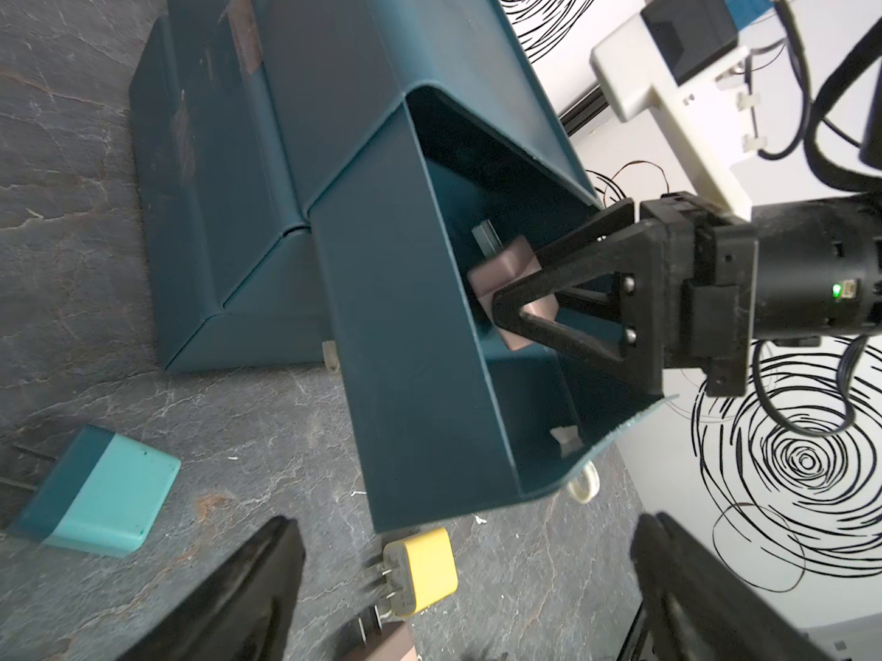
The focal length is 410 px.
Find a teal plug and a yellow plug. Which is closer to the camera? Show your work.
Teal plug: pixel (92, 510), depth: about 17.1 cm
Yellow plug: pixel (416, 558), depth: about 28.0 cm
Depths: 17.1 < 28.0
Answer: teal plug
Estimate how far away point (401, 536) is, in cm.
30.8
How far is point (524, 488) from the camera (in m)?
0.101
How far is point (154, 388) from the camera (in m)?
0.231
